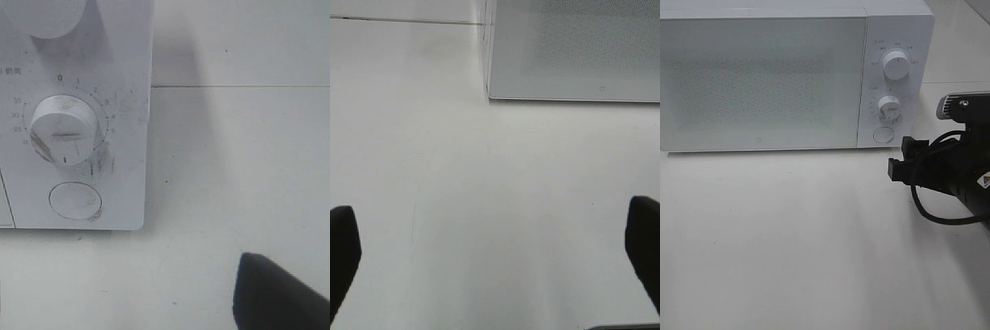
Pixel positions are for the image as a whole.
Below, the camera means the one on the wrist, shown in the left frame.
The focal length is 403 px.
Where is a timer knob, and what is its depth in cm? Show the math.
Position in the image: (65, 130)
Endpoints: (32, 118), (95, 143)
Size in pixels = sqrt((95 - 32)^2 + (143 - 118)^2) = 68 px
True size: about 3.6 cm
Distance from the camera = focal length * true size / size in pixels = 403 * 3.6 / 68 = 21.3 cm
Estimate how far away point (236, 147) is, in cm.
39.7
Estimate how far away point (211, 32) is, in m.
0.63
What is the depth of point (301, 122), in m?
0.43
